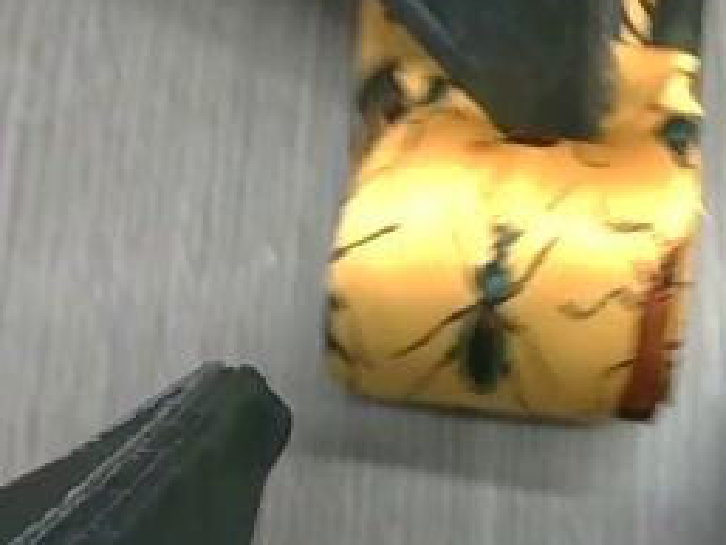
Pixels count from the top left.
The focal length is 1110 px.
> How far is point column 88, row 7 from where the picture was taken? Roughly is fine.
That's 0.18 meters.
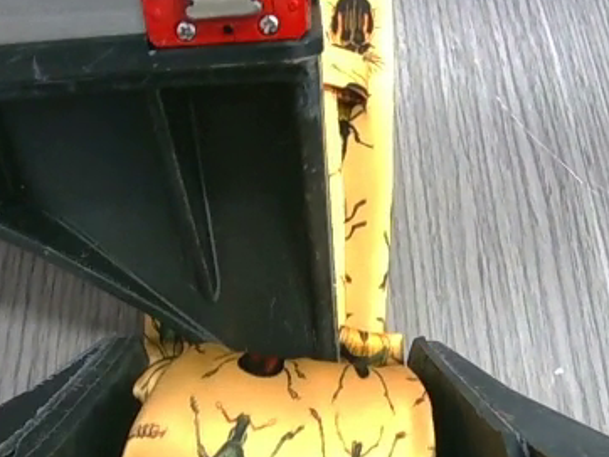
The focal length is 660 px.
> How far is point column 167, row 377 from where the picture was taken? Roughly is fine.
That's 0.11 meters.
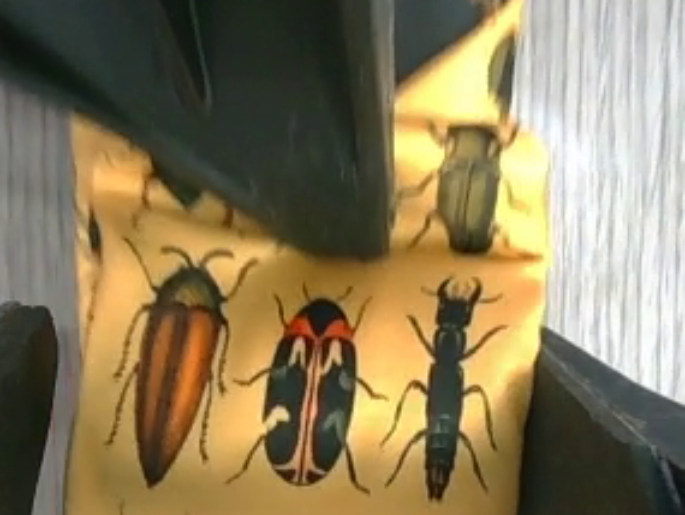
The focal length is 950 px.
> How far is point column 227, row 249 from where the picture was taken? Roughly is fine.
That's 0.12 meters.
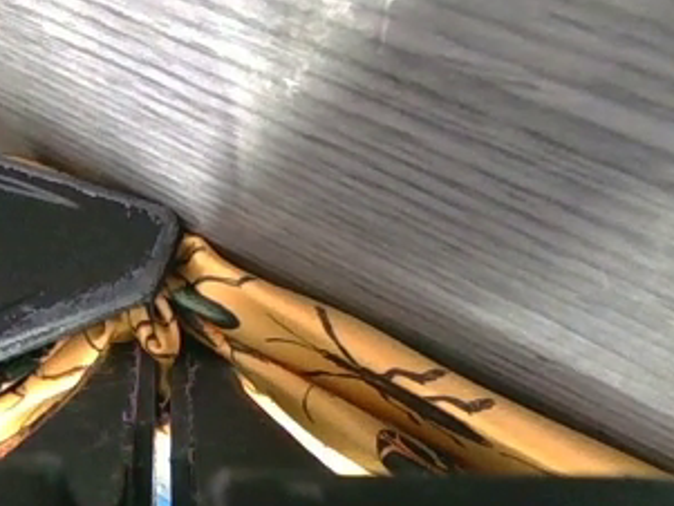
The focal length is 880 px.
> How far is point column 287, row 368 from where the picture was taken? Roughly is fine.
That's 0.12 meters.
